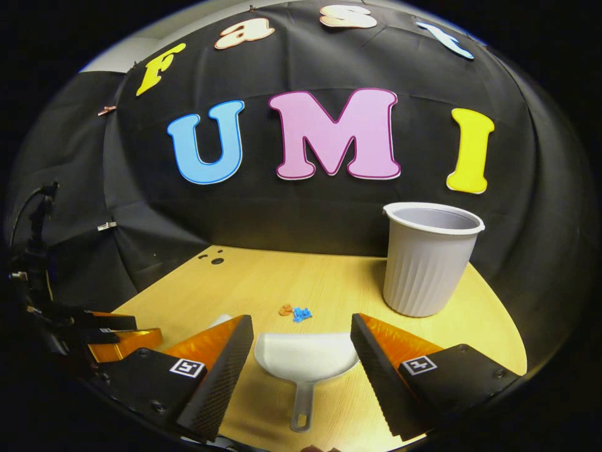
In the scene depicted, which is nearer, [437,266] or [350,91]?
[437,266]

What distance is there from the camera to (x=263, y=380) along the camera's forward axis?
0.245m

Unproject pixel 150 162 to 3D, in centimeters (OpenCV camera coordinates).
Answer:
(-64.4, -31.5, 63.6)

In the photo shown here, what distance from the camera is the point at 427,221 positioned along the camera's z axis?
448 millimetres

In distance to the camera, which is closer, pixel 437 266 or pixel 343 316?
pixel 437 266

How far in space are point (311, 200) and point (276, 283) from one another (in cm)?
30.0

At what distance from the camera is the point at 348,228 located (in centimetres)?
62.9

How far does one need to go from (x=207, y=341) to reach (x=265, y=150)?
0.578m

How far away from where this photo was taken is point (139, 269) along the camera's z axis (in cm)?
66.8

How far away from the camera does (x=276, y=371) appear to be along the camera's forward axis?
26.5cm

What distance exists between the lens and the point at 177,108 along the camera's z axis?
0.519m

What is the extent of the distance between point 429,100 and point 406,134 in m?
0.163

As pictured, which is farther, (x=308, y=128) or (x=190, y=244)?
(x=190, y=244)

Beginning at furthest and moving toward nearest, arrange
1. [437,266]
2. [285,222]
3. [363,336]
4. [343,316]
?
[285,222], [343,316], [437,266], [363,336]

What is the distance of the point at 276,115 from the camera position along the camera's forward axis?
1.649ft

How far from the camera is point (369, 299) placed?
462 mm

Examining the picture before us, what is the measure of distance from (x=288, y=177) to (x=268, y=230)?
0.225 meters

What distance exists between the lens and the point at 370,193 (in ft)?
1.814

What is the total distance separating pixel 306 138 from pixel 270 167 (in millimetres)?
149

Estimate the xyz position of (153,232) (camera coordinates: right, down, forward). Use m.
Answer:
(-0.622, 0.027, 0.682)

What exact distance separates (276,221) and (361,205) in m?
0.285

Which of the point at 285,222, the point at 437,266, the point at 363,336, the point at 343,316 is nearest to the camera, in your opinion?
the point at 363,336

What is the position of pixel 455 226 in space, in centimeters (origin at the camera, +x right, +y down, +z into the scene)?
(37.5, -0.2, 38.1)
